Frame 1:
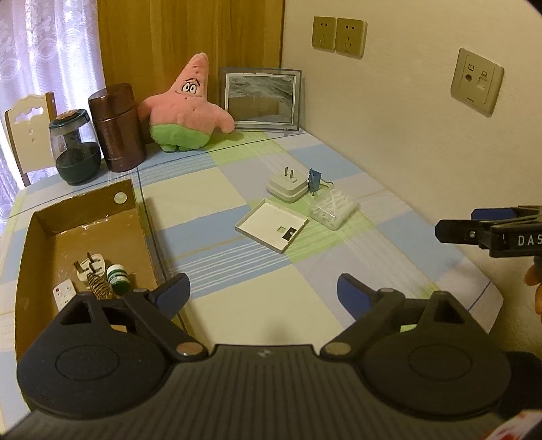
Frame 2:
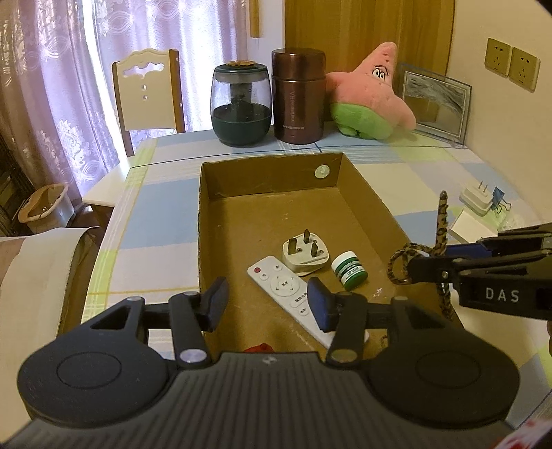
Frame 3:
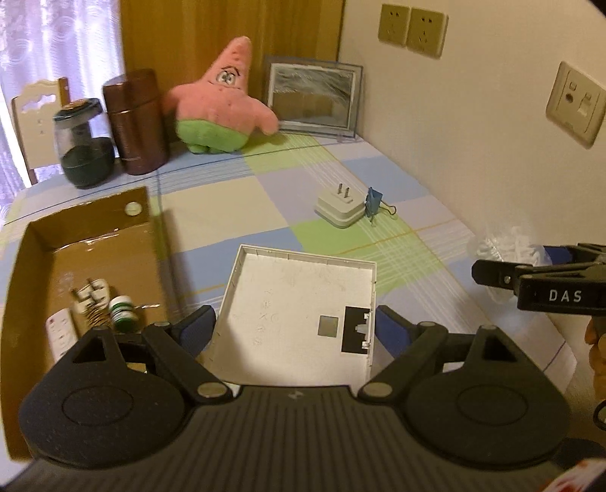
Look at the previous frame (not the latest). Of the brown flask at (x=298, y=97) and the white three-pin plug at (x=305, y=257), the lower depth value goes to the white three-pin plug.
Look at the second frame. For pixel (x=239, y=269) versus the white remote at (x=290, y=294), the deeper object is pixel (x=239, y=269).
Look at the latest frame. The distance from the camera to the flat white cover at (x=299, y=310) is 6.0 inches.
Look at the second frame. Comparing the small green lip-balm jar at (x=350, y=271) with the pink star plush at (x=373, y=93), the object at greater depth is the pink star plush.
